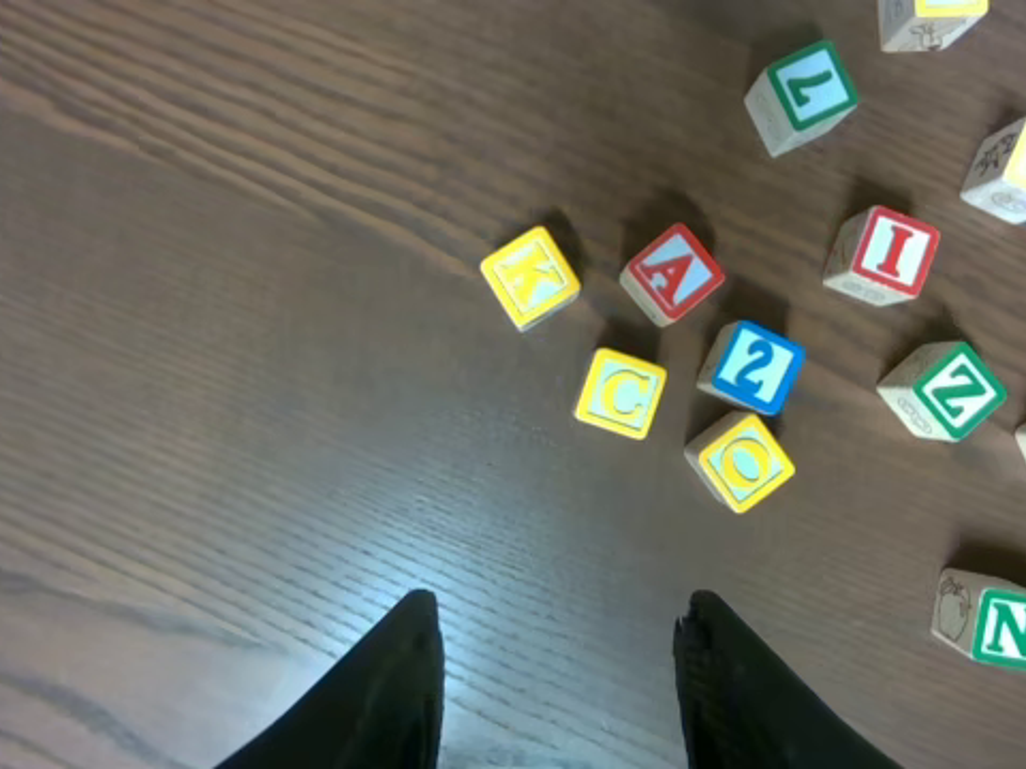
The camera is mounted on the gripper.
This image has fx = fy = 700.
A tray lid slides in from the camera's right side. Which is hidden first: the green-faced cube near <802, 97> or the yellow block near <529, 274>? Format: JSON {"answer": "the green-faced cube"}
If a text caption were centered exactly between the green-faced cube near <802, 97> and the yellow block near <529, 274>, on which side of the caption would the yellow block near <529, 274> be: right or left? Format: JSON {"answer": "left"}
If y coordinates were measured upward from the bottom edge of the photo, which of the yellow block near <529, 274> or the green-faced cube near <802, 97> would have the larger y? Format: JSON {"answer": "the green-faced cube"}
